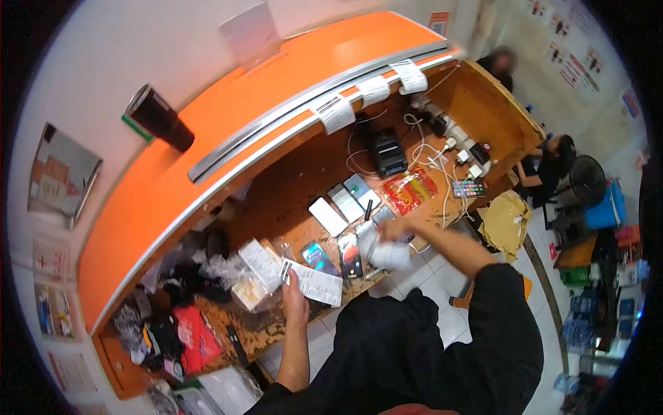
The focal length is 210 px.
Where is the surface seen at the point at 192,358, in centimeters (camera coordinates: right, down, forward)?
(-66.0, 69.1, 65.6)

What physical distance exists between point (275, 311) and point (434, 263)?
1.20 meters

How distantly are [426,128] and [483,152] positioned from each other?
0.28 metres

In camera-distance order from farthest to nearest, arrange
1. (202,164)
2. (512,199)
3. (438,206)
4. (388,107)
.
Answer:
(512,199), (388,107), (438,206), (202,164)

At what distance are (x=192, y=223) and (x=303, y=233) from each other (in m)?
0.43

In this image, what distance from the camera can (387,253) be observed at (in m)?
0.62

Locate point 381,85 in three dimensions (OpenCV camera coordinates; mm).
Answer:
(122, -313, 444)

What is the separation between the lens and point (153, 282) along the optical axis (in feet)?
1.87

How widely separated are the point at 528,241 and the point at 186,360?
2.63 metres

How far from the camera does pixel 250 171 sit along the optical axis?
1.463ft

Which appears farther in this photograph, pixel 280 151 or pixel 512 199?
pixel 512 199

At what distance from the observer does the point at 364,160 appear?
33.26 inches

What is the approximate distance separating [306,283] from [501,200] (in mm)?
1230

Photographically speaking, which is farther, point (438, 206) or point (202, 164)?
point (438, 206)

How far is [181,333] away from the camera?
699 mm

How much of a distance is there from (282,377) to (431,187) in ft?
2.64

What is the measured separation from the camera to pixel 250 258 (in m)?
0.67

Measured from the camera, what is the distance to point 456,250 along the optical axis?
40.6cm

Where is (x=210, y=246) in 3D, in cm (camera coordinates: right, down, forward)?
(-51.7, 14.4, 79.4)

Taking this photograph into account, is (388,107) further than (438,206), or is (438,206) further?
(388,107)

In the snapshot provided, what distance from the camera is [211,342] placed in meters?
0.69

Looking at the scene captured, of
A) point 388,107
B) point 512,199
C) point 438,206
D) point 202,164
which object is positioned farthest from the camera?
point 512,199

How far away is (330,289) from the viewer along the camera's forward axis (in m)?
0.54
